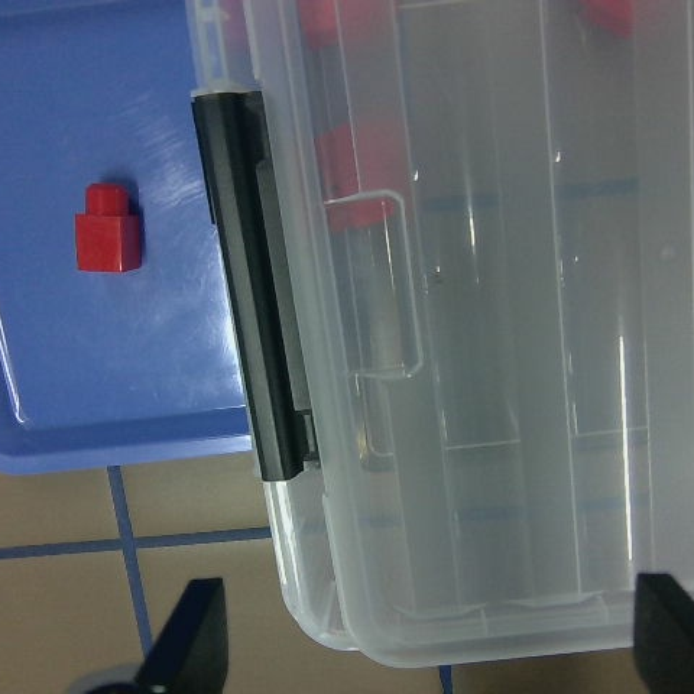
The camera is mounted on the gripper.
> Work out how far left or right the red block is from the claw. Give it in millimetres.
Something like 191 mm to the left.
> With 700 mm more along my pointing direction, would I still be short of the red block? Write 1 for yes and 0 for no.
0
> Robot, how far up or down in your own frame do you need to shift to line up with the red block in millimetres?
A correction of 100 mm up.
